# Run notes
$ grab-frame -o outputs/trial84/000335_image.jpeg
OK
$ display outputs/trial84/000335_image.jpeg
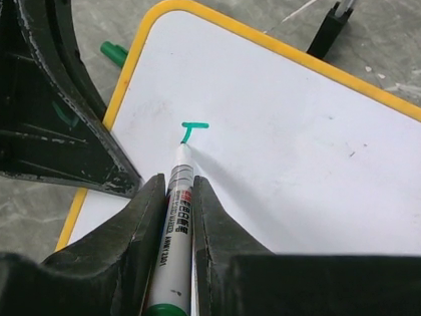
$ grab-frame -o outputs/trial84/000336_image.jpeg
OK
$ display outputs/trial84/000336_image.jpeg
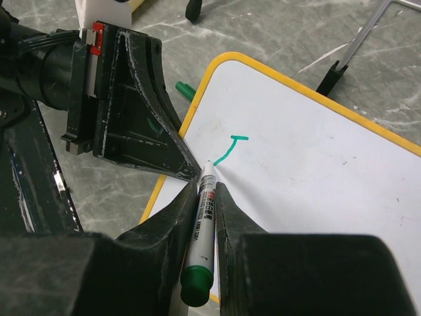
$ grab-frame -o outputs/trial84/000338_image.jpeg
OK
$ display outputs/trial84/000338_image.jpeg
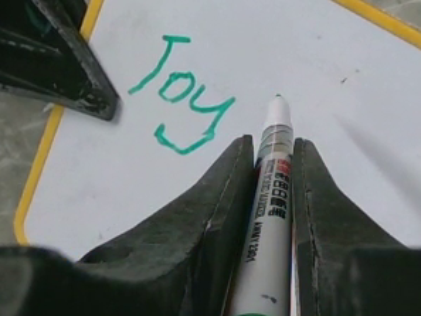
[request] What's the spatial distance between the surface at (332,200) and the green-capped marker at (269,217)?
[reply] 1.5 centimeters
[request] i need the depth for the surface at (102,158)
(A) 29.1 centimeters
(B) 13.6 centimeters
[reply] (A)
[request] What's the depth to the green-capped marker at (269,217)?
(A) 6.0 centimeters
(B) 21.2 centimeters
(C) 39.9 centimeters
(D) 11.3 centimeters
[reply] (D)
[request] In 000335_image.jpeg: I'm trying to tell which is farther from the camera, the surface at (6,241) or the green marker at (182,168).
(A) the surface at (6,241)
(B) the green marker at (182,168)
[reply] (A)
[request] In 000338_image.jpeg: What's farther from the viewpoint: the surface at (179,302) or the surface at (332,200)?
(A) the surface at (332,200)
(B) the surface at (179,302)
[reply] (A)
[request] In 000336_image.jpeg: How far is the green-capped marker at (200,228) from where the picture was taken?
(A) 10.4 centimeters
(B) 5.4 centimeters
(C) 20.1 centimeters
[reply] (A)
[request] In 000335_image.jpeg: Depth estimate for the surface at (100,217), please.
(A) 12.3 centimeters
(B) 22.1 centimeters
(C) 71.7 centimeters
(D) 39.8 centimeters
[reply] (B)
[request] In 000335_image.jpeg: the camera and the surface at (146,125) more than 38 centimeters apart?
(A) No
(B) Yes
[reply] (A)
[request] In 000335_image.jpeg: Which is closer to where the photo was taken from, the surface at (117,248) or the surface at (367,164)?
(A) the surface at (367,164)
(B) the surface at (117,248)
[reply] (B)
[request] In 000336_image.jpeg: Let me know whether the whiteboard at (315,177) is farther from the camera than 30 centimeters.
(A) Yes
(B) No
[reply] (B)
